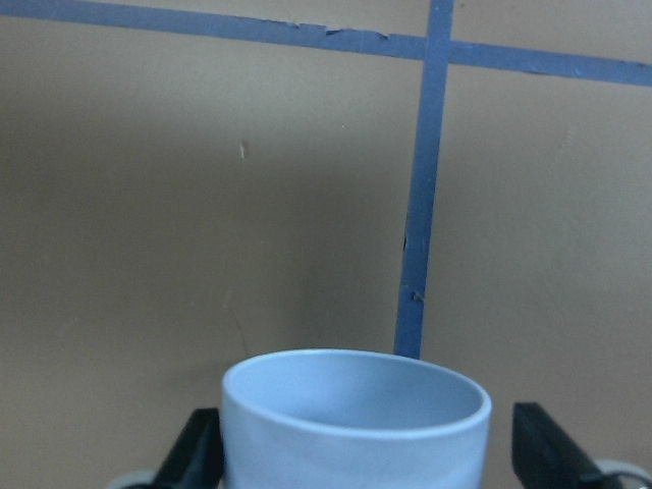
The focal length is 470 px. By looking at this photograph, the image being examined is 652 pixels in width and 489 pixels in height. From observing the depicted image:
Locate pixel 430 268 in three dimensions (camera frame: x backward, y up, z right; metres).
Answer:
(-0.186, -0.009, 0.041)

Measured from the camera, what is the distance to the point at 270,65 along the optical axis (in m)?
0.194

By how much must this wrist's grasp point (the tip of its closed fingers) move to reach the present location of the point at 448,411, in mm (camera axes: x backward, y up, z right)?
(-13, -3, 32)

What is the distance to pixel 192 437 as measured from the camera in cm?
12.6

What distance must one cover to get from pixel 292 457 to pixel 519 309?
10.9 centimetres

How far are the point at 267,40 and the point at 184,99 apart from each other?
0.137ft

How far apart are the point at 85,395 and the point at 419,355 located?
0.131 meters

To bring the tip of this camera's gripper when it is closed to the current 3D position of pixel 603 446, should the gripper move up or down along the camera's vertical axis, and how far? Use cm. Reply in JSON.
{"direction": "down", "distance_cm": 1.9}

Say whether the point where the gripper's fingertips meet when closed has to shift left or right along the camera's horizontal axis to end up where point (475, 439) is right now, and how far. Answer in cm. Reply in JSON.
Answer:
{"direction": "right", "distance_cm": 3.8}

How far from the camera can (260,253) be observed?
7.39 inches

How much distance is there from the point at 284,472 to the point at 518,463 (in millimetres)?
71

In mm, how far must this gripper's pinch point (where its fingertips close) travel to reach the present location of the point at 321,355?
28

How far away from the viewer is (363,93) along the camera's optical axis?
0.631 feet

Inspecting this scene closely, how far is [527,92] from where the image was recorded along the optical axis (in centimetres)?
19.1

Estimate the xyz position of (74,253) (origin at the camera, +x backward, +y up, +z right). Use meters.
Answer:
(-0.189, -0.003, -0.101)

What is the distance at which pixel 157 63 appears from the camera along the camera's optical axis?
19.5cm

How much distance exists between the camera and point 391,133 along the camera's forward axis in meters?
0.191

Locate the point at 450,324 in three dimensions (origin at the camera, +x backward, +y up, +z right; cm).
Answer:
(-18.4, -3.1, 4.8)

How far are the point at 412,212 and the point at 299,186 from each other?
46 mm

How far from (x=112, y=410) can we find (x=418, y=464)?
0.397ft

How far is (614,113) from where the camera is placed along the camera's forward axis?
190 mm

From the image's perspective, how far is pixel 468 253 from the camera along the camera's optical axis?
18.6 centimetres
